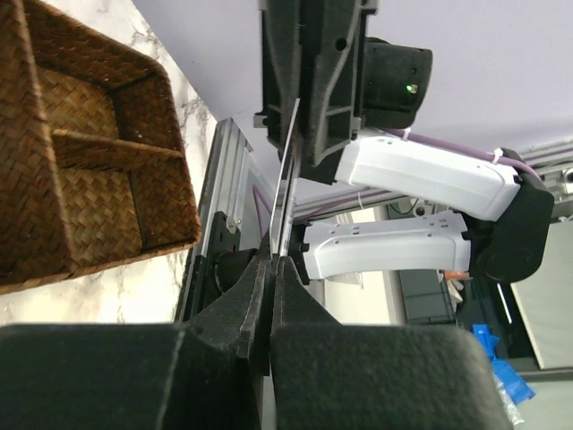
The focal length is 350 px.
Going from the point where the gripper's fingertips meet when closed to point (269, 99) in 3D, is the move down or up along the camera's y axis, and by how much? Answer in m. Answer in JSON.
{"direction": "up", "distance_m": 0.104}

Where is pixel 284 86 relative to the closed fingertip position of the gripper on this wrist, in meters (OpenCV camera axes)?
(0.004, -0.095, 0.052)

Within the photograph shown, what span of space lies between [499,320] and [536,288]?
37.2 centimetres

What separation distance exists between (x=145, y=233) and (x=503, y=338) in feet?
9.783

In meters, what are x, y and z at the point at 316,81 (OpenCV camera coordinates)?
(0.015, -0.078, 0.199)

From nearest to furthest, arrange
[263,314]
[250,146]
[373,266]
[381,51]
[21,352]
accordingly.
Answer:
1. [21,352]
2. [263,314]
3. [381,51]
4. [373,266]
5. [250,146]

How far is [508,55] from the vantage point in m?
0.551

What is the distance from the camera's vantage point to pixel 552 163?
69.6 cm

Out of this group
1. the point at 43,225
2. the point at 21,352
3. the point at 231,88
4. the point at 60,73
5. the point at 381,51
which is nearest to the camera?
the point at 21,352

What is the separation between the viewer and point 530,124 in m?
0.670

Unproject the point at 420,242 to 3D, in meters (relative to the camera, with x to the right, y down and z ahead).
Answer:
(0.152, 0.027, 0.406)

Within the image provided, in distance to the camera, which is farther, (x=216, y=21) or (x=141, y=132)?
(x=216, y=21)

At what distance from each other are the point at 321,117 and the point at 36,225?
19.9cm

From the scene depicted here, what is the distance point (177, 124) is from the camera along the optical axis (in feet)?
1.201

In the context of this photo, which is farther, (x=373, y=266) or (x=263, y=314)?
(x=373, y=266)

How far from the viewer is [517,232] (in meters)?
0.357

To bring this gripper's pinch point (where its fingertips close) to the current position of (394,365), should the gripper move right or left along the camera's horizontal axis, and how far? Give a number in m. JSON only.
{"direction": "right", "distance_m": 0.016}

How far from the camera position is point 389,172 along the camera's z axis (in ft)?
1.177

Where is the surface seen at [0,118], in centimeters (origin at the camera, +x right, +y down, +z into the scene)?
(-19.4, -6.7, 23.2)

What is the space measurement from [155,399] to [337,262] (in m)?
0.419

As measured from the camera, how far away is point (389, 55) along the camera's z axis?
0.297 meters

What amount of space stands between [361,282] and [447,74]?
64.7 centimetres

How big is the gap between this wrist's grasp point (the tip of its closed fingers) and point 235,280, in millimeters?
352

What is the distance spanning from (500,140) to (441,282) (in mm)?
1965

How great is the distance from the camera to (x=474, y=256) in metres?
0.390

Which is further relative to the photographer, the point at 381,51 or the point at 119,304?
the point at 119,304

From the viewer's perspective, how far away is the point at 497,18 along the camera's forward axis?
0.502 m
